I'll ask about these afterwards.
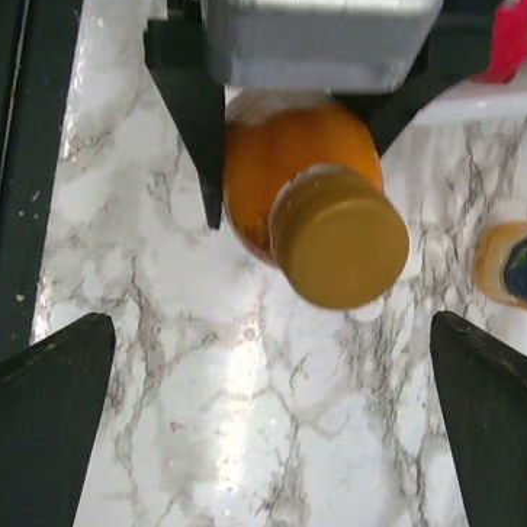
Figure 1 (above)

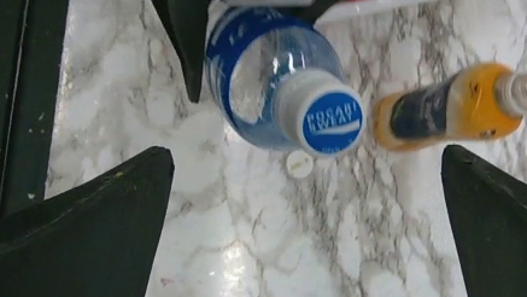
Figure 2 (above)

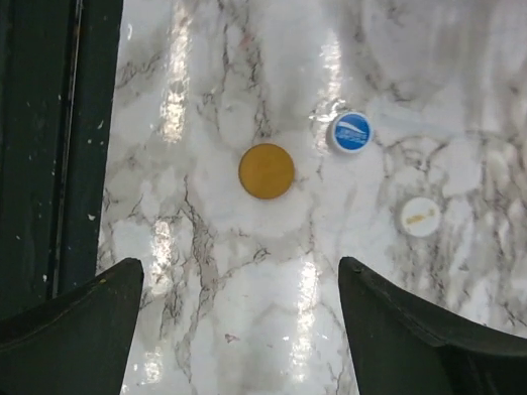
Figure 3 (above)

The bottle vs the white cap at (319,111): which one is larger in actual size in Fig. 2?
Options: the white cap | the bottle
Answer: the bottle
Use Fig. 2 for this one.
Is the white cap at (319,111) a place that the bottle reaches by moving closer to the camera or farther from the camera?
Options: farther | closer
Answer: closer
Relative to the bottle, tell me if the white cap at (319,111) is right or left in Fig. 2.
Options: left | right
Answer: left
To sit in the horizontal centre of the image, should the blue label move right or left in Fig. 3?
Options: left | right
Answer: left
